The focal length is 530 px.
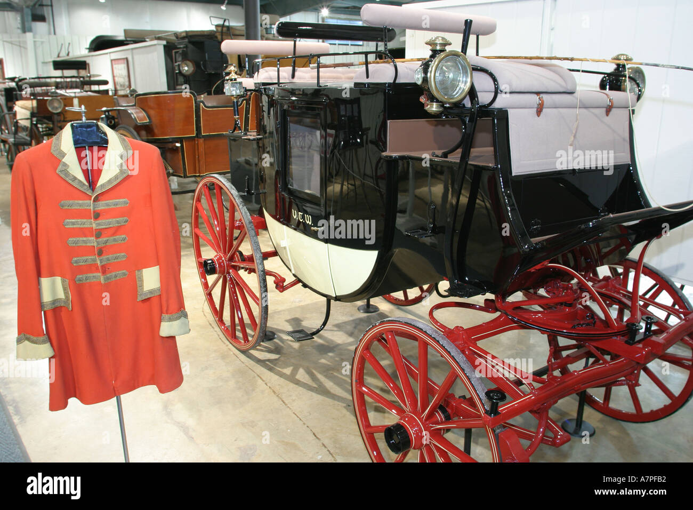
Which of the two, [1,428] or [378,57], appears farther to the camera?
[378,57]

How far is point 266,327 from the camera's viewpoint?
3.04 meters

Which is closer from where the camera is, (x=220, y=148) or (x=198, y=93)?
(x=220, y=148)

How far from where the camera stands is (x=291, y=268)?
2.83 metres

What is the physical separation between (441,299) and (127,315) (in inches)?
106

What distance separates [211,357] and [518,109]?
86.2 inches

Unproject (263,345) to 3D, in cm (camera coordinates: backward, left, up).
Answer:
(-325, 51, -56)

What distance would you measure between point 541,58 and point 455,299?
89.8 inches

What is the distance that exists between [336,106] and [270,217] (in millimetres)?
1022

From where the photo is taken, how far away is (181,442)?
235 cm

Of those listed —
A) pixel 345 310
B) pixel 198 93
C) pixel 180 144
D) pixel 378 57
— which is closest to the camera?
pixel 378 57

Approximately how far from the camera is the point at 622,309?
2.33 metres

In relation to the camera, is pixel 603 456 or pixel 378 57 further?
pixel 378 57

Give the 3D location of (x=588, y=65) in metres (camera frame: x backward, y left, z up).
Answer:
(-3.51, -1.61, 1.26)

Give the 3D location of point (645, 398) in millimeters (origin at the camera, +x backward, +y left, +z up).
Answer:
(-2680, -1519, -730)

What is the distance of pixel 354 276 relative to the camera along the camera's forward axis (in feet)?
7.45

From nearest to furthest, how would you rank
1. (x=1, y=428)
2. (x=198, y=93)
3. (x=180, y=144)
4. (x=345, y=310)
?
1. (x=1, y=428)
2. (x=345, y=310)
3. (x=180, y=144)
4. (x=198, y=93)

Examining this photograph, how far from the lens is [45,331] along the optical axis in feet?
5.61

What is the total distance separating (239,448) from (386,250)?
1086 mm

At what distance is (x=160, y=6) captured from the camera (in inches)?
641

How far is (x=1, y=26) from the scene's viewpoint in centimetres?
1605

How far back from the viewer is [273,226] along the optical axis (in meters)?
2.92

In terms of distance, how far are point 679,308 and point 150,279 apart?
2.28m
